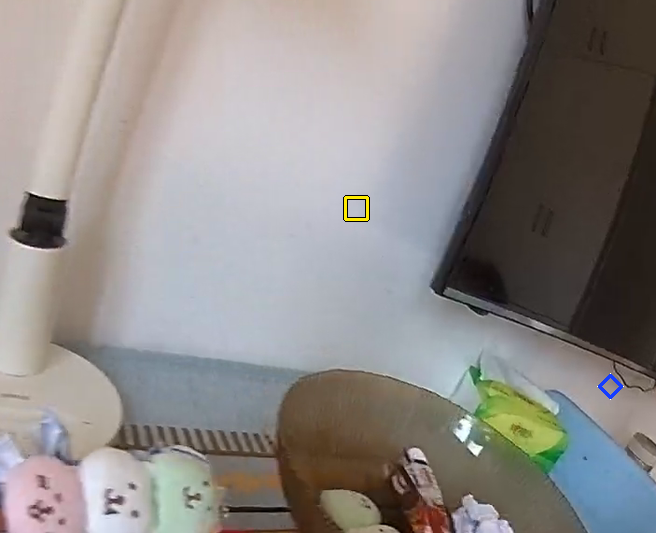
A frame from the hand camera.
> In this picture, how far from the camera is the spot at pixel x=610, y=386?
About 90.4cm
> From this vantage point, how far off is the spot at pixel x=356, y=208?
About 53.9cm
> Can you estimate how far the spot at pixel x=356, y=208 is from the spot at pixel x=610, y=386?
About 64.1cm
